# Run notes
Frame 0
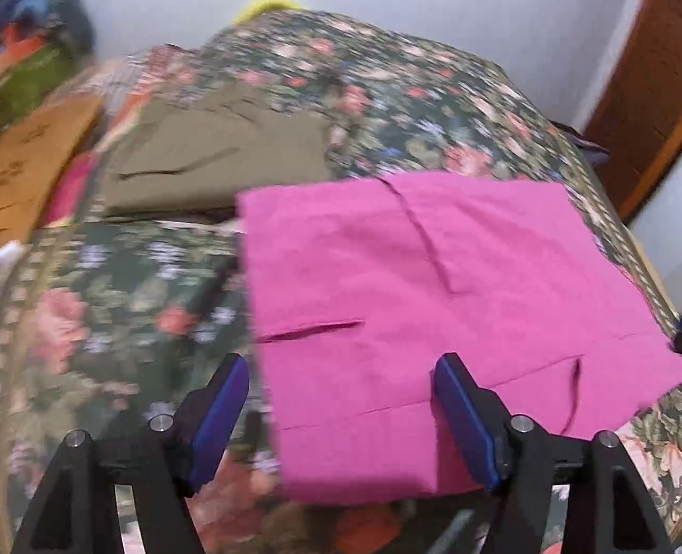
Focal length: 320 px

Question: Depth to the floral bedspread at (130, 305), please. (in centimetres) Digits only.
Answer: 17.2

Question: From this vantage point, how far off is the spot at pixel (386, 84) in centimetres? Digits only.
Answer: 35.4

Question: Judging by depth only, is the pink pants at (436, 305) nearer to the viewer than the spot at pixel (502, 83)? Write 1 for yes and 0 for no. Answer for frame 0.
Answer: 1

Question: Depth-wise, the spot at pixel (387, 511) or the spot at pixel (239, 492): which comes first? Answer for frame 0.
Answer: spot at pixel (387, 511)

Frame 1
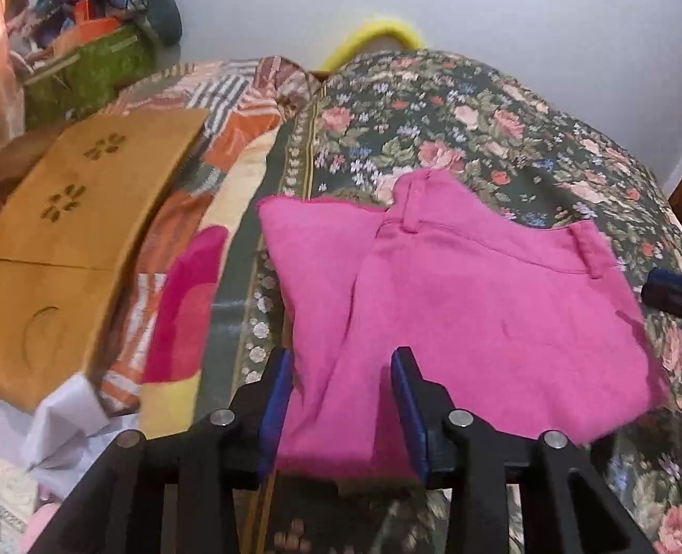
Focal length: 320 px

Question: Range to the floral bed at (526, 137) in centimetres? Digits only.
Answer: 38.6

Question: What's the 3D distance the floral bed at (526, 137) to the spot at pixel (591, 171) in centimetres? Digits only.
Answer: 12.5

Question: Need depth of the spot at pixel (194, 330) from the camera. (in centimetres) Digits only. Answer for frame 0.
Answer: 18.6

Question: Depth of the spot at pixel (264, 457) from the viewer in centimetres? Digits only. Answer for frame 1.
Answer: 6.9

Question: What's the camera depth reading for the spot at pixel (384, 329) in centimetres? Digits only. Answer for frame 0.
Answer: 14.2

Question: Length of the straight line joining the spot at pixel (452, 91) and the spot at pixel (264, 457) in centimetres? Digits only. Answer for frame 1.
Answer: 52.5

